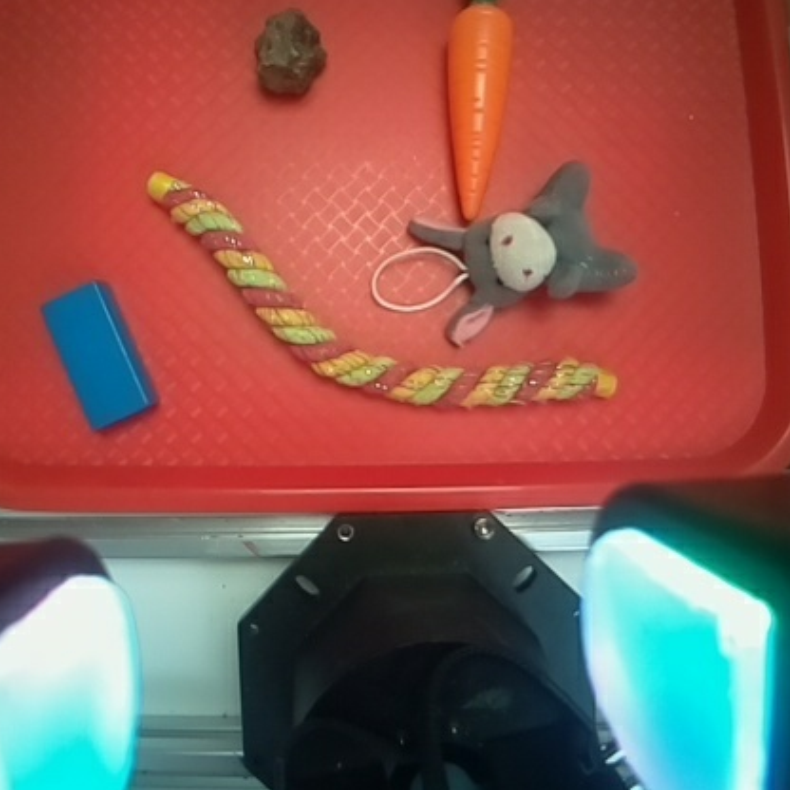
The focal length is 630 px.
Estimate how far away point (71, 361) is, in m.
0.285
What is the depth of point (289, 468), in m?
0.290
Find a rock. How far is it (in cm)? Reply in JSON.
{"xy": [287, 54], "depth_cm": 28.5}
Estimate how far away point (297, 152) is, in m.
0.297
